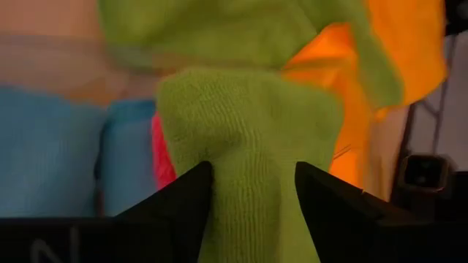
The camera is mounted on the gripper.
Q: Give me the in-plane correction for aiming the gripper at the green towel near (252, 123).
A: Left: 0.3cm; up: 2.5cm
